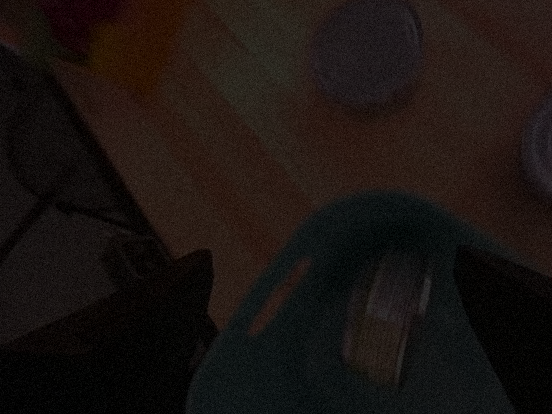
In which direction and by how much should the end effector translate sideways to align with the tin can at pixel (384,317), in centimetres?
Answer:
3.1 centimetres right
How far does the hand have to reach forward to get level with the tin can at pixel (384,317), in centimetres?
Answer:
7.3 centimetres
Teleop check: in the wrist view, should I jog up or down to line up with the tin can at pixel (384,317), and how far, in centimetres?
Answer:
7.0 centimetres down
